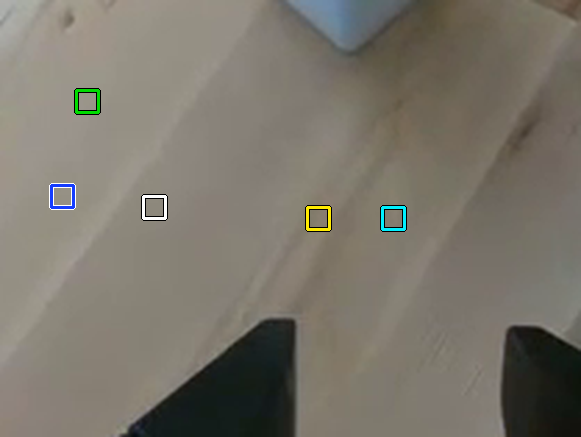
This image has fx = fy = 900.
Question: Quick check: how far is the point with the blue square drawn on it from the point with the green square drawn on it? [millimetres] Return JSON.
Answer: {"value_mm": 33}

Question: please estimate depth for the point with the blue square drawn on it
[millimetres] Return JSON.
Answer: {"value_mm": 286}

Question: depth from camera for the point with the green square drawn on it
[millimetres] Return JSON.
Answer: {"value_mm": 296}

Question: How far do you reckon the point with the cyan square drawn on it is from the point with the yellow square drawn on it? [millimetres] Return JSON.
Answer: {"value_mm": 23}

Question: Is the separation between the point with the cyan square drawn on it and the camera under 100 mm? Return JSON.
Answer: {"value": false}

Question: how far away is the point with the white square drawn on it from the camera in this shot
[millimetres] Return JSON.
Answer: {"value_mm": 282}

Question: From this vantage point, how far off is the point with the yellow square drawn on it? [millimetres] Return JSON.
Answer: {"value_mm": 275}

